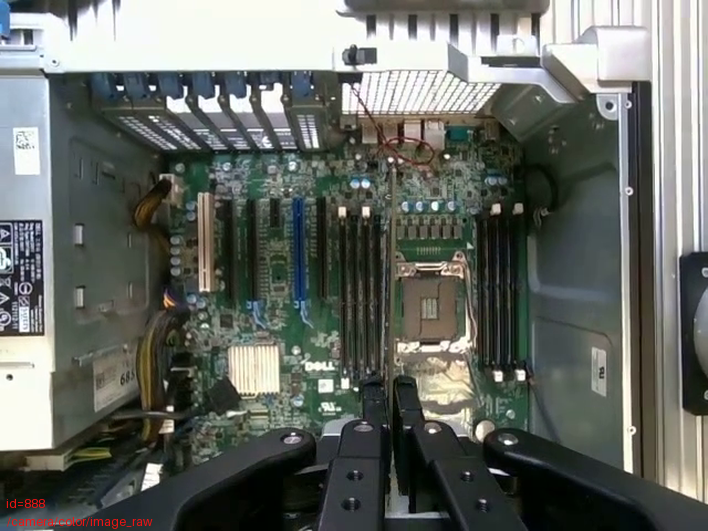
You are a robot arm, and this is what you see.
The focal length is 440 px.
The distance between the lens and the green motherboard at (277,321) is 391 millimetres.
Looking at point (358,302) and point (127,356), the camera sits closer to point (127,356).
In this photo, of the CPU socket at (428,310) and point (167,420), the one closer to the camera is point (167,420).
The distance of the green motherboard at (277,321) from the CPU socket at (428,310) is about 137 millimetres.
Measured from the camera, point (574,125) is 293 millimetres away.
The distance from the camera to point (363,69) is 244 millimetres.
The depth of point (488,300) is 395 millimetres.
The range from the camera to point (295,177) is 391 millimetres.
